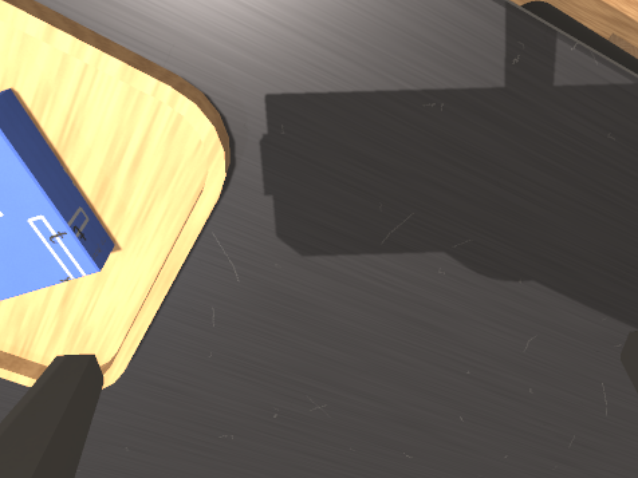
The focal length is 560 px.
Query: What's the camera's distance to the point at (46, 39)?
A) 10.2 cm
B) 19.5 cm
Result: B)
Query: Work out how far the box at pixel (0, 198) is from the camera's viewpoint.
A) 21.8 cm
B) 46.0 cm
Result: A)
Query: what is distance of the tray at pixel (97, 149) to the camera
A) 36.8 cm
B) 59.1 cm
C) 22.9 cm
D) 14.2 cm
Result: C)
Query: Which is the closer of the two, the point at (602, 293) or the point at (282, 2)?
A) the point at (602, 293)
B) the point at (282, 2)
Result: B)
